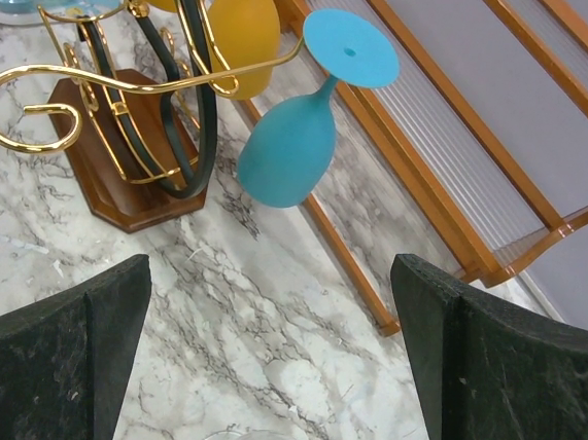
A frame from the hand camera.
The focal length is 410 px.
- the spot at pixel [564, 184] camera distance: 0.507 m
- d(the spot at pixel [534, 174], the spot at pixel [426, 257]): 0.178 m
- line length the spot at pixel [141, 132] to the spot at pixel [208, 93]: 0.247 m
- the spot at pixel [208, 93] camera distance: 0.261 m
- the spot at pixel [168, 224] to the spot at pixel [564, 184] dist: 0.487 m
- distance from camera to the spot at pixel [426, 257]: 0.562 m
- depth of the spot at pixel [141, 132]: 0.473 m
